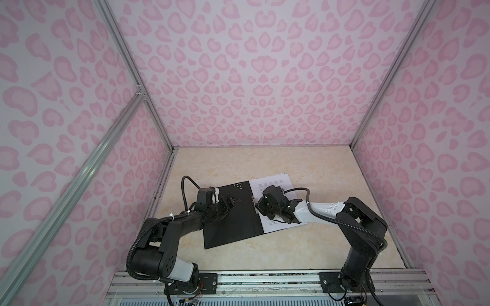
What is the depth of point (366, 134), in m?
1.145
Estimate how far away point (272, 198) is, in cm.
72.6
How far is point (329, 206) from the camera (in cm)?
55.7
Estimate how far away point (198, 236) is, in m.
0.873
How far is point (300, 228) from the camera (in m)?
0.895
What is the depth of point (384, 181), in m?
1.002
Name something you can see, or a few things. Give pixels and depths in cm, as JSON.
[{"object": "aluminium base rail", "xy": [385, 282], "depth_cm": 75.8}]
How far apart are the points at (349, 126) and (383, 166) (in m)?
0.301
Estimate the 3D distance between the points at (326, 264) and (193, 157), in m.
0.902
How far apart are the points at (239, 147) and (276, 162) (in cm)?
26.4
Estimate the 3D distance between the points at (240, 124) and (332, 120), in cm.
54.4
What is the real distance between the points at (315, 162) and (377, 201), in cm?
38.7
